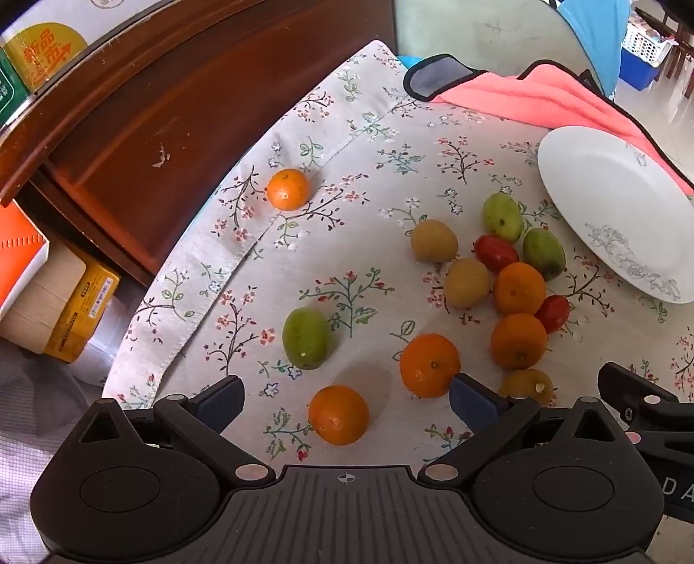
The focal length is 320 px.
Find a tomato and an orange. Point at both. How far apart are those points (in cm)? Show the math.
Tomato: at (553, 314), depth ≈ 16.5 cm
Orange: at (430, 361), depth ≈ 15.7 cm
Gap in the image plane ≈ 8.4 cm
Depth gap = 16.5 − 15.7 = 0.8 cm
Total distance = √(gap in the image plane² + depth gap²) = √(8.4² + 0.8²) = 8.4 cm
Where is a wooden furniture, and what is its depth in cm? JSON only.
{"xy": [129, 143], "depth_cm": 15.8}
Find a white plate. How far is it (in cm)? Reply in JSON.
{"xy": [615, 196], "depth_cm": 20.8}
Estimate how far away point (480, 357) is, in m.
0.176
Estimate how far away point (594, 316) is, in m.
0.172
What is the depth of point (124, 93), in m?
0.133
